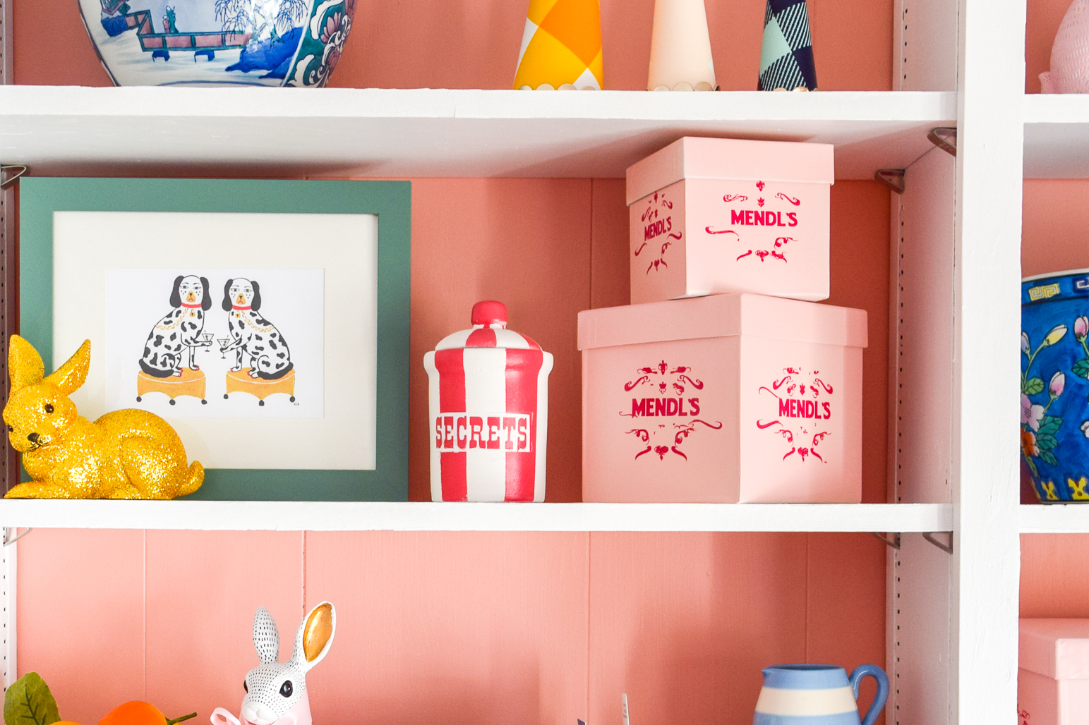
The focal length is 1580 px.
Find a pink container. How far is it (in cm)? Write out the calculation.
Pixel: (722, 399)
Opposite edges: (585, 403), (859, 399)
Apparent span = √((859 − 585)² + (403 − 399)²) = 274 px
Real span ≈ 21.4 cm
Distance = focal length × real span ÷ apparent span = 1580 × 21.4 ÷ 274 = 123.4 cm
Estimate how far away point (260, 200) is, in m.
1.314
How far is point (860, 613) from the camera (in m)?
1.410
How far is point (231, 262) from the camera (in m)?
1.318
